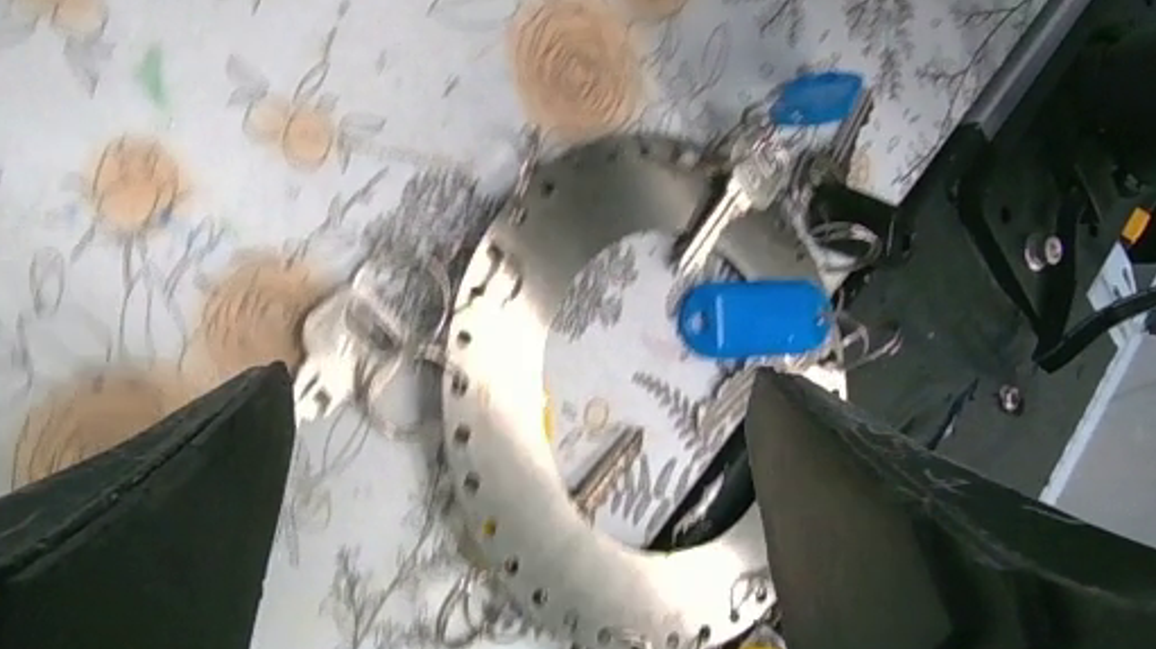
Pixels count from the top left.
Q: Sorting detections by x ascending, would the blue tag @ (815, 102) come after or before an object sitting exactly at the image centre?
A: After.
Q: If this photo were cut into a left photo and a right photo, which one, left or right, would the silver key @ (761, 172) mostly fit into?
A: Right.
